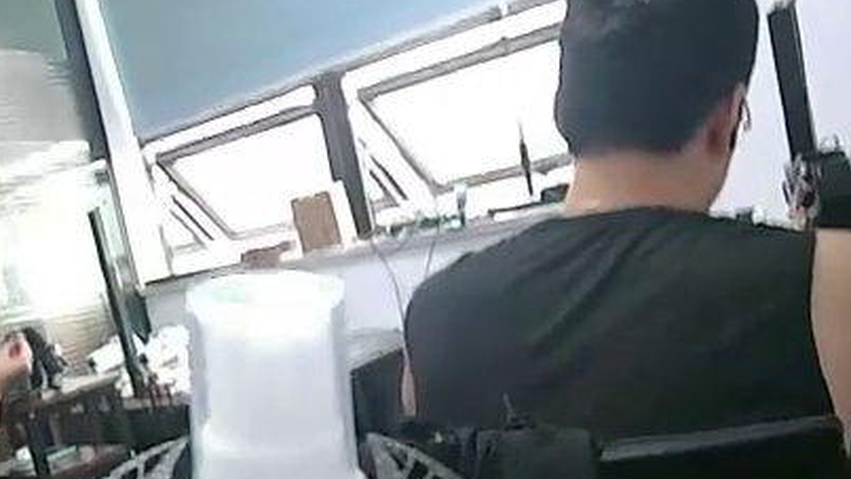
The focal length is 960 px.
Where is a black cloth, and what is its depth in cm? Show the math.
Pixel: (649, 319)
Endpoints: (408, 346), (810, 304)
Span in pixels = √((810 - 408)² + (346 - 304)²) = 404 px
Physical span ≈ 32.3 cm
Distance = focal length · physical span / span in pixels = 960 · 32.3 / 404 = 76.8 cm
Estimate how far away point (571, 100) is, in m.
0.811
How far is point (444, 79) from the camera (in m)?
2.743
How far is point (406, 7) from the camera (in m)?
2.738
